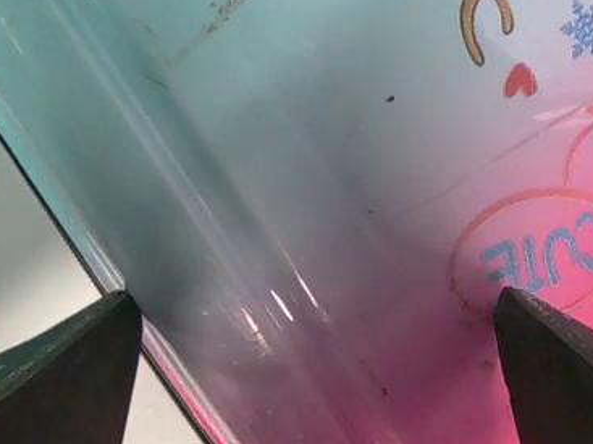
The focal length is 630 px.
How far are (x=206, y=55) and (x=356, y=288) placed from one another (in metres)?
0.064

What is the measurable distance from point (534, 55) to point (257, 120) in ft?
0.252

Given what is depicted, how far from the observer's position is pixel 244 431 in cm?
14.2

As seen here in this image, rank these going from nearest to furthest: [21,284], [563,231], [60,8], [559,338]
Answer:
[559,338] < [60,8] < [563,231] < [21,284]

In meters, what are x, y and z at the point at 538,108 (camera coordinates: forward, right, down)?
(0.162, 0.063, -0.030)

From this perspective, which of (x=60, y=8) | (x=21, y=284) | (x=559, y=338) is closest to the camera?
(x=559, y=338)

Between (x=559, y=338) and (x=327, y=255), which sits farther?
(x=327, y=255)

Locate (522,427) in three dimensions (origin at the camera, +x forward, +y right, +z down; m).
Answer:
(0.127, 0.047, 0.042)

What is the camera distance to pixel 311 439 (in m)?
0.143

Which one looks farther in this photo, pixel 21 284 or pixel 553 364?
pixel 21 284

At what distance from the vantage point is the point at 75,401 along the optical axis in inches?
4.26

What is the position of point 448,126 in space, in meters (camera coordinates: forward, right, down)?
(0.156, 0.038, -0.024)

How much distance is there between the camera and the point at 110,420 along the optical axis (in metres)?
0.125

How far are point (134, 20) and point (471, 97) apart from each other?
83 millimetres

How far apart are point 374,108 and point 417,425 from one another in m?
0.077

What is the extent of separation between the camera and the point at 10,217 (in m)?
0.293

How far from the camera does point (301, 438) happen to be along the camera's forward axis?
0.143 m

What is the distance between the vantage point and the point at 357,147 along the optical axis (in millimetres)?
151

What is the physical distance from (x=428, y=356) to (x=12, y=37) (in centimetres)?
11.8

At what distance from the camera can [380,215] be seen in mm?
151

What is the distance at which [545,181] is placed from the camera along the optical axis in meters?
0.161

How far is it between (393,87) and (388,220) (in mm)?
33
